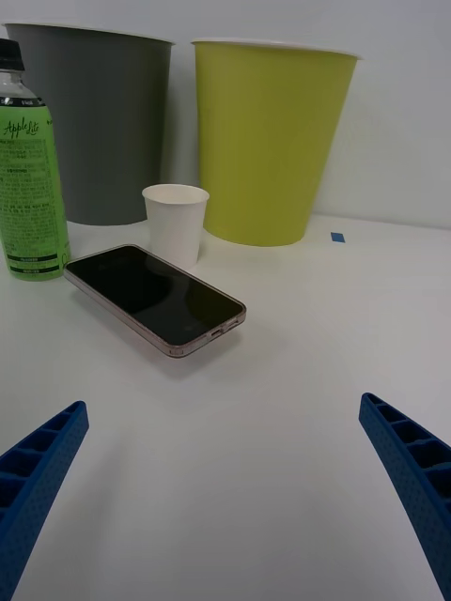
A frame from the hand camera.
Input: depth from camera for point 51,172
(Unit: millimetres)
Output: Around 336 mm.
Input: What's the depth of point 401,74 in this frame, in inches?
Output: Around 20.7 in.
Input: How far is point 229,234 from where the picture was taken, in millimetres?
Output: Around 505 mm.
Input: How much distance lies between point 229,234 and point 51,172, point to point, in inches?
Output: Around 9.4 in.
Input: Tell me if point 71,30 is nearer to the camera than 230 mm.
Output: No.
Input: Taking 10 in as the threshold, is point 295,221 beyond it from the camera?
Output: Yes.
